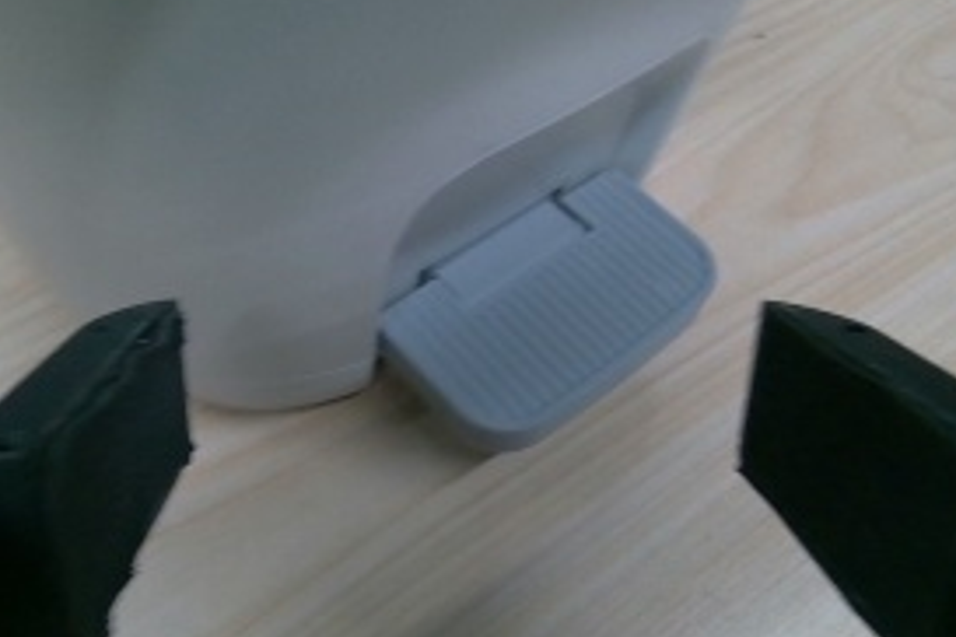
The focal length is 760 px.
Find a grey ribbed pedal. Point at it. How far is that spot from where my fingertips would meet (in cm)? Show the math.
Where the fingertips would meet: at (467, 359), depth ≈ 11.4 cm
Grey ribbed pedal: at (544, 313), depth ≈ 15.1 cm
Forward = object depth − fingertip depth = 15.1 − 11.4 = 3.7 cm
Right of the fingertips ≈ 1.8 cm
Down from the fingertips ≈ -0.7 cm
Straight-line distance = √(forward² + right² + down²) = √(3.7² + 1.8² + (-0.7)²) = 4.2 cm
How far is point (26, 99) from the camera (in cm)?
9.4
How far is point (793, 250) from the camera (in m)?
0.205
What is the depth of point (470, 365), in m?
0.144
